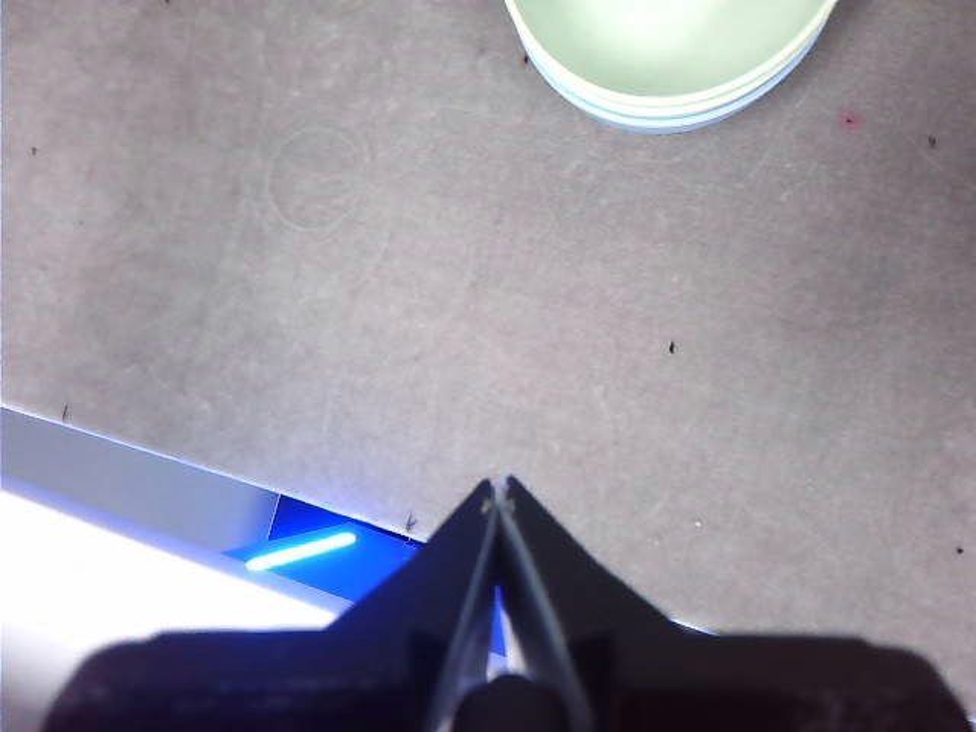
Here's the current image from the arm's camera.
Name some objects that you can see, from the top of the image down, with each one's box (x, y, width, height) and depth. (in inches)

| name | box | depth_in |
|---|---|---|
| light green bowl | [506, 0, 330, 105] | 13.4 |
| light blue bowl | [529, 27, 293, 107] | 11.6 |

